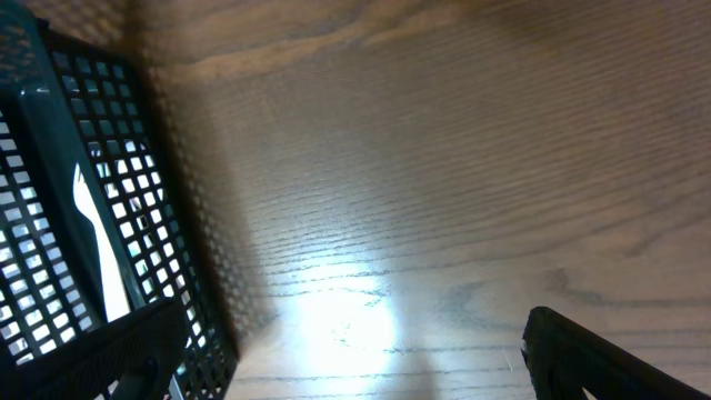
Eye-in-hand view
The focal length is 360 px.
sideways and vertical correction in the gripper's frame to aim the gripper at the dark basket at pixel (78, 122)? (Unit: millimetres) Move the gripper 145 mm left and 29 mm up.
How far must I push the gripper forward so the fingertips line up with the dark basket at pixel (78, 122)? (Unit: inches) Roughly 4.5 in ahead of the tips.
